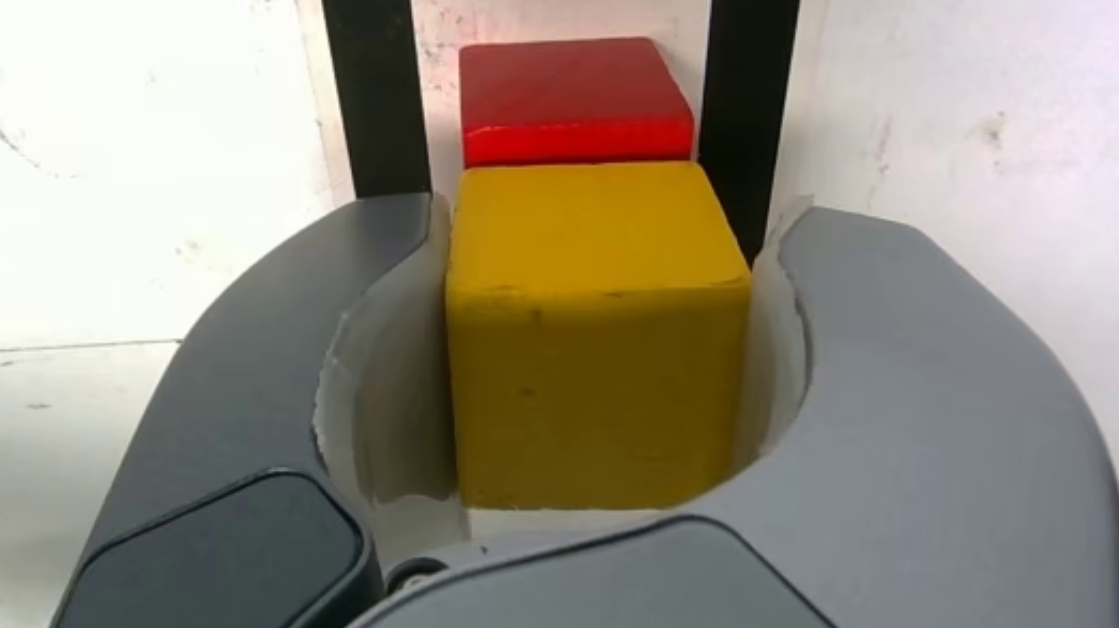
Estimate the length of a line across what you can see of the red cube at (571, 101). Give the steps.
True span ≈ 3.9 cm
Opposite edges: (462, 105), (685, 97)
Apparent span = √((685 − 462)² + (105 − 97)²) = 223 px
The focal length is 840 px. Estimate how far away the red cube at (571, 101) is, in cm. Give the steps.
Distance from the camera = focal length × true span ÷ apparent span = 840 × 3.9 ÷ 223 = 14.7 cm
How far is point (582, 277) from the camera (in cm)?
10.7
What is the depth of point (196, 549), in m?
0.069
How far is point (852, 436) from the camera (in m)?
0.068
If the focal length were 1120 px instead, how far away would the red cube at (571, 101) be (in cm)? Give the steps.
Distance from the camera = focal length × true span ÷ apparent span = 1120 × 3.9 ÷ 223 = 19.6 cm
